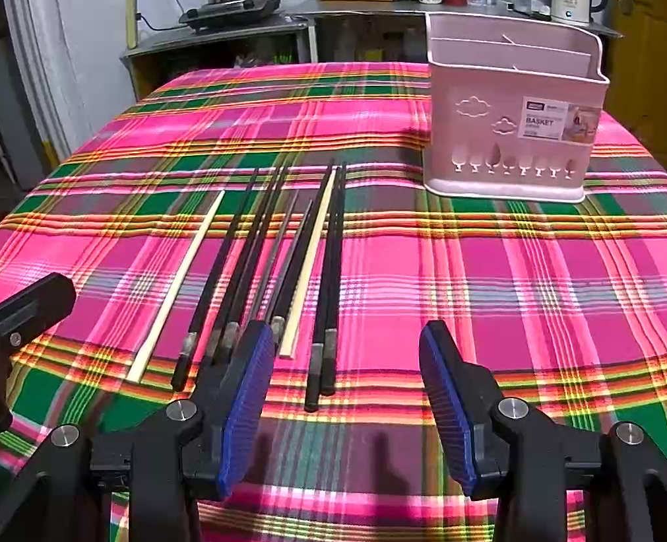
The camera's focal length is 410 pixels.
Q: Tell which is farther away: the spot at (408, 187) or the spot at (318, 121).
A) the spot at (318, 121)
B) the spot at (408, 187)
A: A
Q: Tell which is farther away: the spot at (230, 249) or the spot at (516, 379).
A) the spot at (516, 379)
B) the spot at (230, 249)
A: B
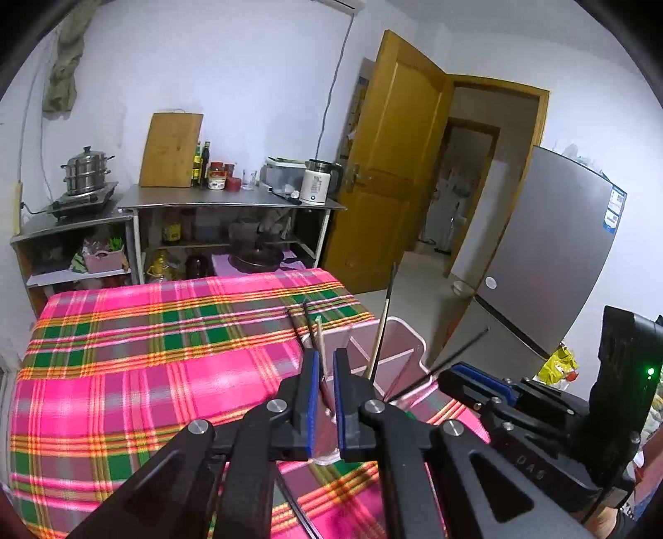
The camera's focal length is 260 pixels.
Q: Tell which is farther away: the spot at (445, 101) or the spot at (490, 223).
A) the spot at (490, 223)
B) the spot at (445, 101)
A: A
Q: Tell which is farther away: the spot at (169, 345) or the spot at (371, 281).
A) the spot at (169, 345)
B) the spot at (371, 281)
A: B
